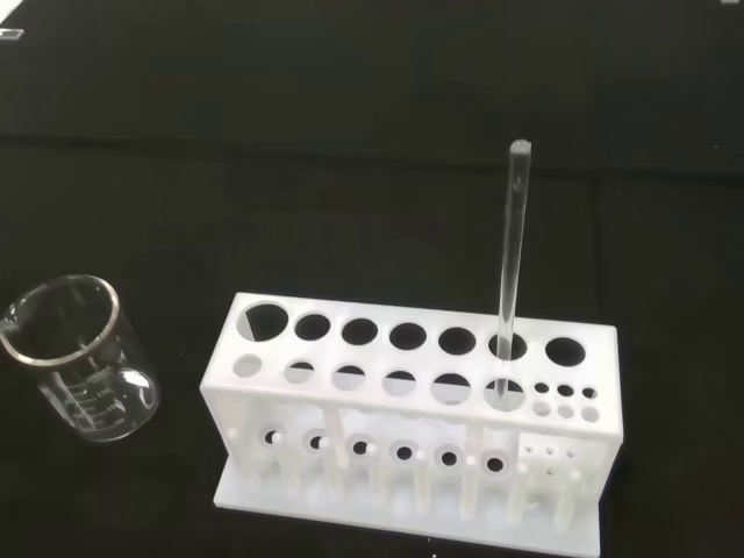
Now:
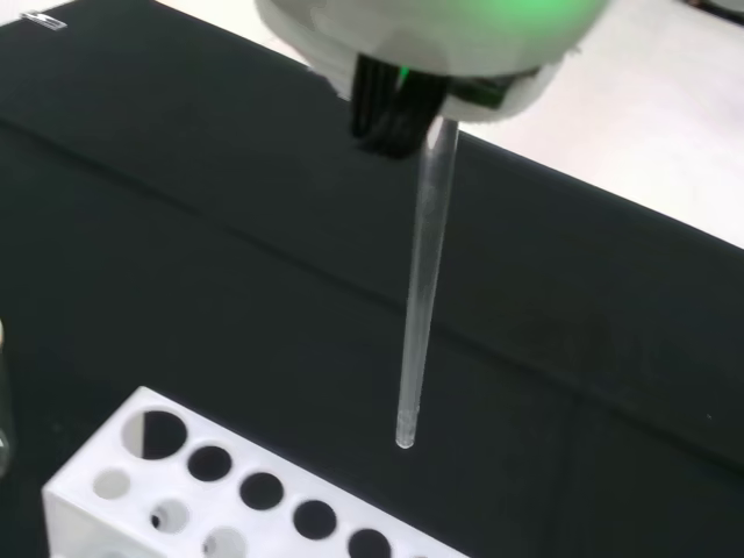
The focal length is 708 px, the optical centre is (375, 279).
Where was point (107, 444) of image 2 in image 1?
[232, 341]
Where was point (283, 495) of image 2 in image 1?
[376, 329]
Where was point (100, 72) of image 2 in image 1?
[72, 61]
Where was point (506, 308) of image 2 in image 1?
[507, 126]
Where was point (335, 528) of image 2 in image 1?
[425, 336]
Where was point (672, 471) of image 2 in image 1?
[695, 204]
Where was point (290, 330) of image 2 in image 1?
[330, 216]
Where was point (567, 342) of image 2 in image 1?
[571, 133]
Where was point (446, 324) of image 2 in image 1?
[460, 160]
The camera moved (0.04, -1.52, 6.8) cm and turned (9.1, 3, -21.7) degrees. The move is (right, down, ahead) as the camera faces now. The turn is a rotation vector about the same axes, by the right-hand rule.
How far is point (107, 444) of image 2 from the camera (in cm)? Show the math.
Match in image 1: (232, 341)
Lens distortion: small
With the camera's turn undone = (232, 341) rotated by (-9.1, -3, 21.7) degrees = (156, 389)
Disparity in y = 389 − 444 = -55 px
Pixels from centre = 389 − 279 = 110 px
Depth = (focal length × move down − pixels from centre × move ahead) ÷ disparity = (708 × (-1.52) − 110 × 6.8) ÷ (-55) = (-1076.16 − 748) ÷ (-55) = -1824.16 ÷ (-55) = 33.2 cm
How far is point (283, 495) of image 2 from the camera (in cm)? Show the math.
Match in image 1: (376, 329)
Lens distortion: small
With the camera's turn undone = (376, 329) rotated by (-9.1, -3, 21.7) degrees = (299, 431)
Disparity in y = 431 − 495 = -64 px
Pixels from centre = 431 − 279 = 152 px
Depth = (focal length × move down − pixels from centre × move ahead) ÷ disparity = (708 × (-1.52) − 152 × 6.8) ÷ (-64) = (-1076.16 − 1033.6) ÷ (-64) = -2109.76 ÷ (-64) = 33.0 cm
